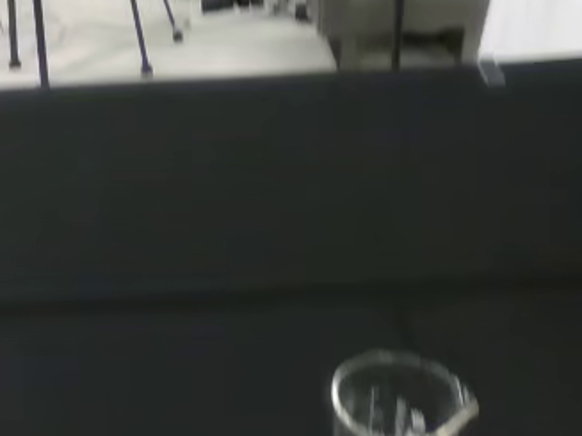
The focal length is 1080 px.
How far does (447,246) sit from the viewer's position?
0.842m

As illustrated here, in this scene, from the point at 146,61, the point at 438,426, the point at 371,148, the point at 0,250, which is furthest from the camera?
the point at 146,61

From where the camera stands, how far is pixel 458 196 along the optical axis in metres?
0.900

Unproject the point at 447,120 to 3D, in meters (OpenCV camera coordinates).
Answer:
(0.141, -0.089, 1.000)

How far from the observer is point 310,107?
1.013 m

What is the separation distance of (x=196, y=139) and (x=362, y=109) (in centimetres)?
16.1

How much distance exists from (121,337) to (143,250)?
10.0 cm

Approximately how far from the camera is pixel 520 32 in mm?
1779

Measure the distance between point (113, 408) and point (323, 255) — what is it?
0.219 m

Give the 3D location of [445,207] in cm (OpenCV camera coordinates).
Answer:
(12.3, -0.9, 88.5)

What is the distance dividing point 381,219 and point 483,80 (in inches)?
10.36

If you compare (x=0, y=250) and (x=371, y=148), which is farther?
(x=371, y=148)

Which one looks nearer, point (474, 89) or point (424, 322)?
point (424, 322)

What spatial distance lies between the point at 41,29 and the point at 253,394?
1.839 m

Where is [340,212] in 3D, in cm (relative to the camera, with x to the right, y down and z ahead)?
(4.0, -0.4, 87.5)

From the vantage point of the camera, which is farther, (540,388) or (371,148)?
(371,148)

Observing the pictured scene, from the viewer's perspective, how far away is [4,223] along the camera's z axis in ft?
2.765

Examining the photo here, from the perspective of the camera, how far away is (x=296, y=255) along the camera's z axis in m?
0.826

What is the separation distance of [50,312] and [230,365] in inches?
5.43

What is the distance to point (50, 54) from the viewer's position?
2.686 meters

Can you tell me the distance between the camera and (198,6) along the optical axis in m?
2.923

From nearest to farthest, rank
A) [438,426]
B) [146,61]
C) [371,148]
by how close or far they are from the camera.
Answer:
[438,426]
[371,148]
[146,61]

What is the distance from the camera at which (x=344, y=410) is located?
59.8cm
